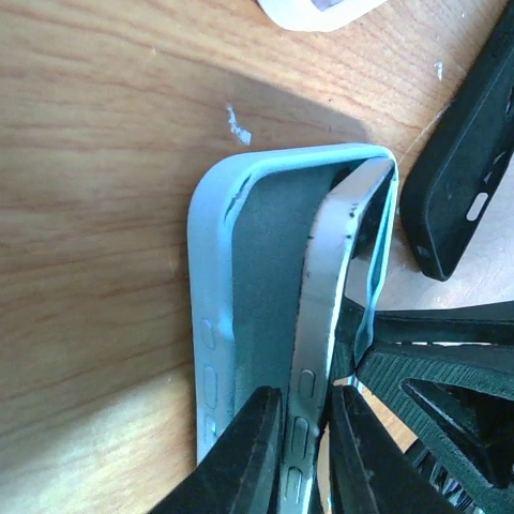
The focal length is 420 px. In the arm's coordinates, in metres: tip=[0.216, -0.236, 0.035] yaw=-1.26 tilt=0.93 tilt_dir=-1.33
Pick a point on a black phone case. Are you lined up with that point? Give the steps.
Black phone case: at (454, 179)
Spot straight below the gripper: (305, 411)
Offset right in the picture ~ 0.143 m
Offset up in the picture ~ 0.014 m
Picture right, in the arm's axes = (cos(yaw), sin(yaw)) = (cos(-1.26), sin(-1.26)) = (0.306, -0.952)
Picture up, in the arm's axes = (-sin(yaw), cos(yaw)) = (0.952, 0.306)
Move = offset right * picture right + offset up * picture up = 0.143 * (0.306, -0.952) + 0.014 * (0.952, 0.306) = (0.057, -0.132) m
Goal = tip + move = (0.216, -0.236) + (0.057, -0.132) = (0.273, -0.368) m
Distance to move = sqrt(0.057**2 + (-0.132)**2) = 0.144 m
Lined up (within 0.02 m)? 0.144 >= 0.02, so no
